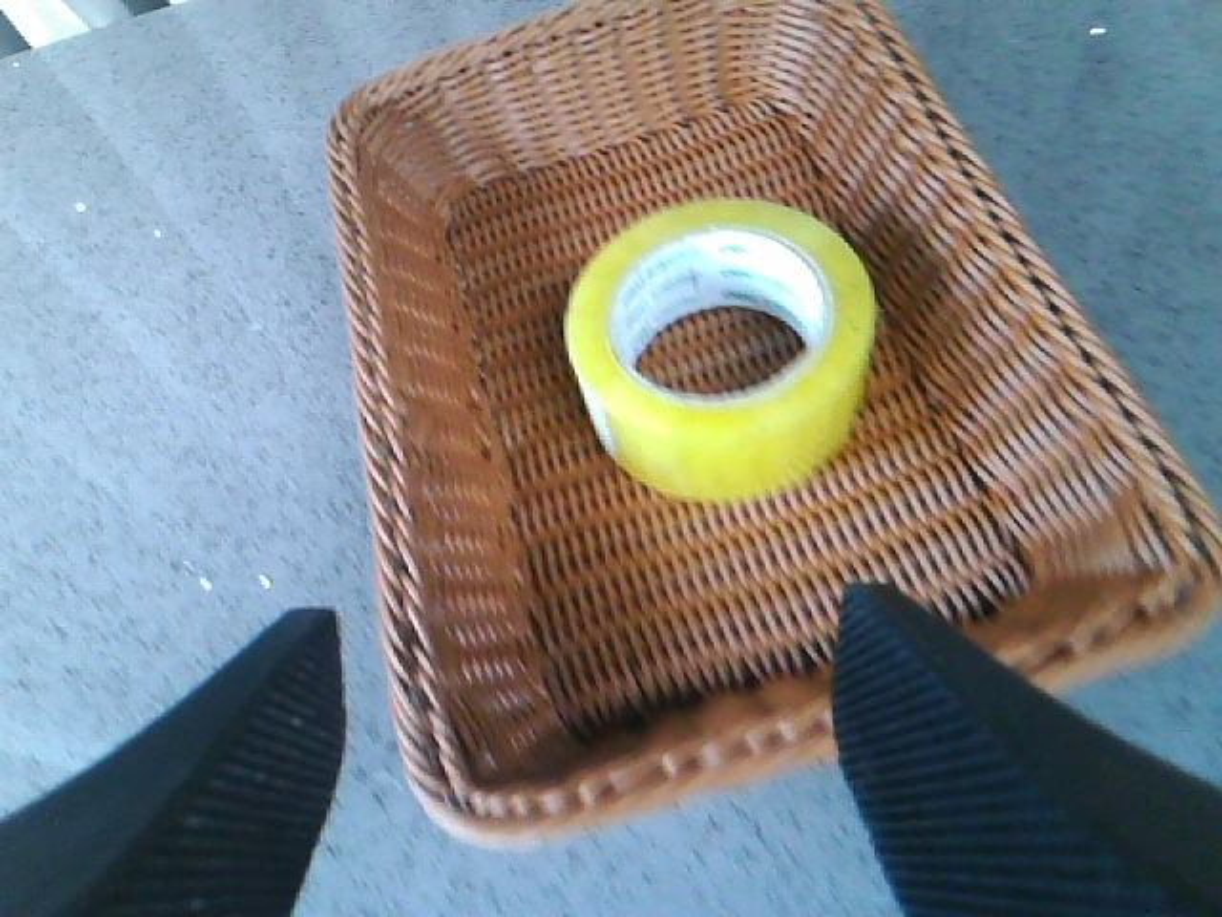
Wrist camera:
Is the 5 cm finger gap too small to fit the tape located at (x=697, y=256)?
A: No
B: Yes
B
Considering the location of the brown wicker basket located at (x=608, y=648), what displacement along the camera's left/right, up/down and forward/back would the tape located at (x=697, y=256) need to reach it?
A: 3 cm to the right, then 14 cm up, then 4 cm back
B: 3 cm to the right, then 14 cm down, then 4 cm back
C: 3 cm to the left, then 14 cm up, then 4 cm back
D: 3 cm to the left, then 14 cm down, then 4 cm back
D
